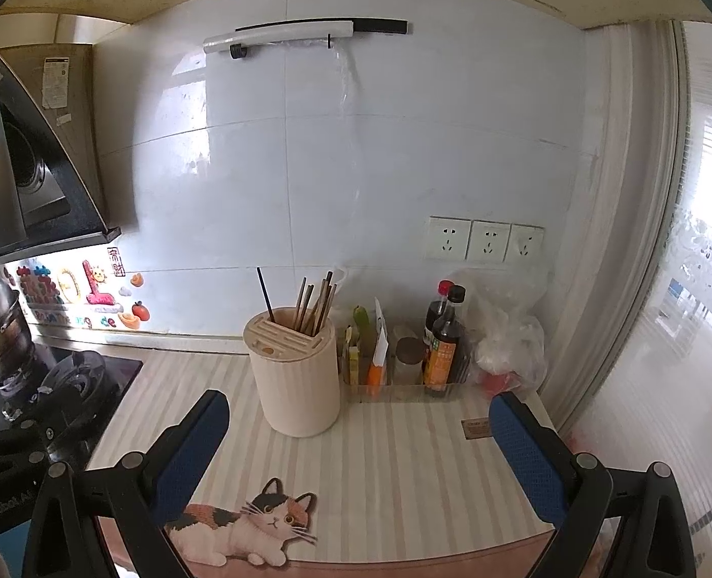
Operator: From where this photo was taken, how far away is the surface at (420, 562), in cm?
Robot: Around 31.6cm.
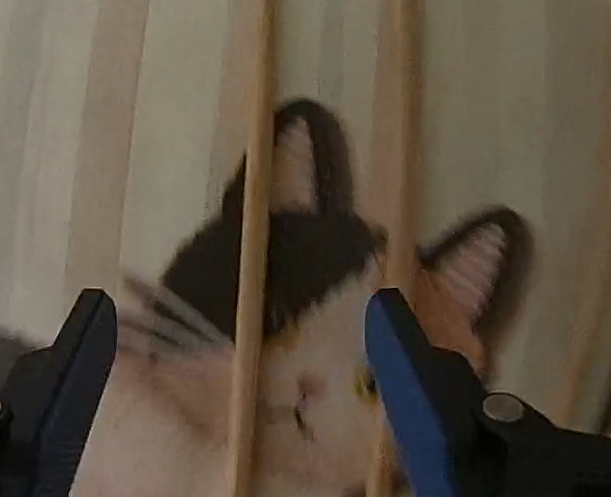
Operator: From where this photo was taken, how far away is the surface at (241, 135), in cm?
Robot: Around 14.8cm.
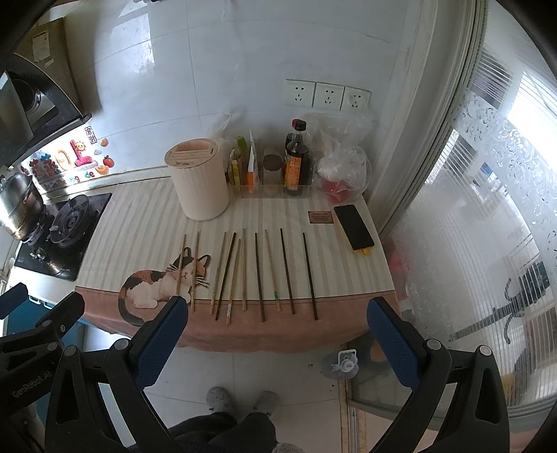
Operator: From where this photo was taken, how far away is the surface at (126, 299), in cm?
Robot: Around 44.9cm.
